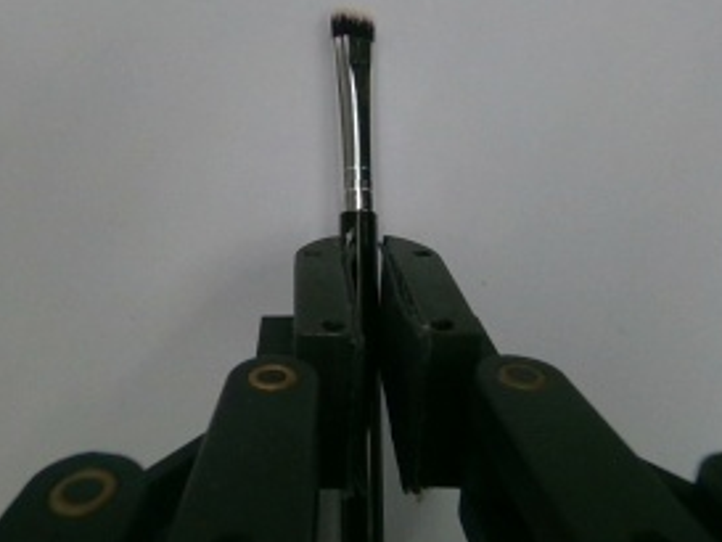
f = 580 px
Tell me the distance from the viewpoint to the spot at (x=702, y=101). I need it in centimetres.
13.1
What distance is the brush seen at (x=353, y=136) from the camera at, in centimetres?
12.1
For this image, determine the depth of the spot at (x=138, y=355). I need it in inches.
4.2
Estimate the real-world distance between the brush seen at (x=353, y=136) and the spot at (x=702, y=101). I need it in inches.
3.0
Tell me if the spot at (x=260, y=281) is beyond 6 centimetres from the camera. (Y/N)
Y
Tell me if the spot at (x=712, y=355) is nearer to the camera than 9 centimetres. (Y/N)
N
